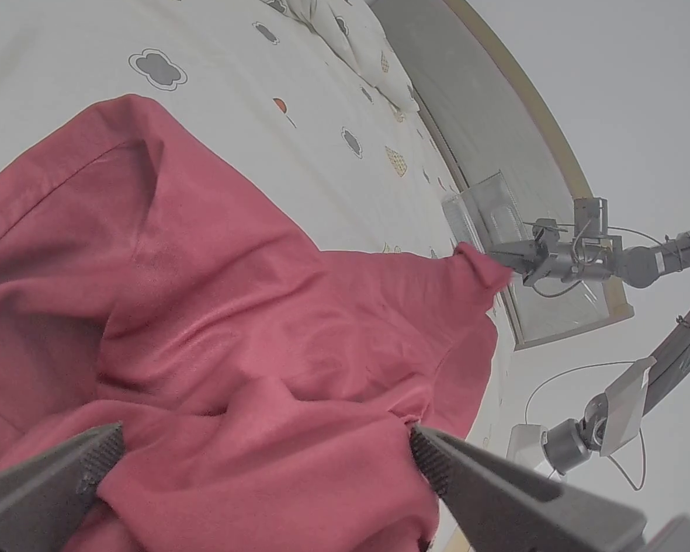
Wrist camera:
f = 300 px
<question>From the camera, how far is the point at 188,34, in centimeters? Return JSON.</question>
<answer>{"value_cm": 20.9}</answer>
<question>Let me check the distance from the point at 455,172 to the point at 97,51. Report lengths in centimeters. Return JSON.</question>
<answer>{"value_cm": 109.8}</answer>
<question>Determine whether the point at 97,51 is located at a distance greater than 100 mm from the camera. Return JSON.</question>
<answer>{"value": true}</answer>
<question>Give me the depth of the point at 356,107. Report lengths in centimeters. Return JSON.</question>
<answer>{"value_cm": 47.9}</answer>
